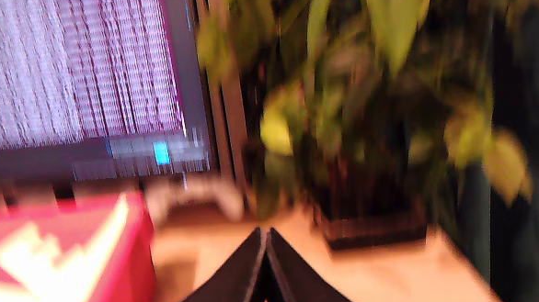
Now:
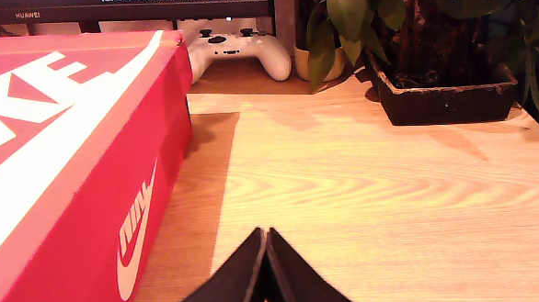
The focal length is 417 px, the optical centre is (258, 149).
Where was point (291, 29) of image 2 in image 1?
[241, 176]
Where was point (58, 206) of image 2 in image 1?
out of view
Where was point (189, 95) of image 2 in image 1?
[154, 246]
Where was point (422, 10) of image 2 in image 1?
[343, 163]
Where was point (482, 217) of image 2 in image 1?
out of view
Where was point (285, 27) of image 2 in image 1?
[236, 175]
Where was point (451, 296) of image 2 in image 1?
out of view
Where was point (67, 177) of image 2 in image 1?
out of view
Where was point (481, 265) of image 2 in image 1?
out of view
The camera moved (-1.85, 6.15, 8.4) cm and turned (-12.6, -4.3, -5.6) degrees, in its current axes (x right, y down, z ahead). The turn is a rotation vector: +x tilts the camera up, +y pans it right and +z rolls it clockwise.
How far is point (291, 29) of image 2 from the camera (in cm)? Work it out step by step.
In image 1: (241, 176)
Lens distortion: small
Corrected for the turn = (241, 176) rotated by (12.6, 4.3, 5.6) degrees = (274, 84)
Disparity in y = 84 - 29 = 55 px
Pixels from centre = 84 - 149 = -65 px
Depth = (focal length × move down - pixels from centre × move ahead) / disparity = (417 × 6.15 - (-65) × 8.4) / 55 = (2564.55 - (-546)) / 55 = 3110.55 / 55 = 56.6 cm
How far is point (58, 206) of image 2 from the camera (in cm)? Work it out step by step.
In image 1: out of view, so can't triangulate
Estimated depth ≈ 18.7 cm
